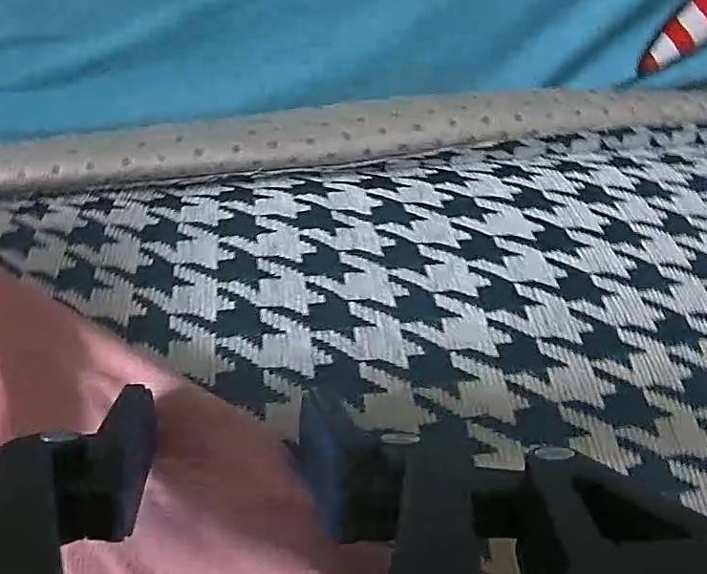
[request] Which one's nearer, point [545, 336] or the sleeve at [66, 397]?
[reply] sleeve at [66, 397]
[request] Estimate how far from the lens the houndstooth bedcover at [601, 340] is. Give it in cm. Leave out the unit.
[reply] 20
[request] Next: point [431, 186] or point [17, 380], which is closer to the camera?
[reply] point [17, 380]
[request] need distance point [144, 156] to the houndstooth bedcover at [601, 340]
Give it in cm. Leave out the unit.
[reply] 17
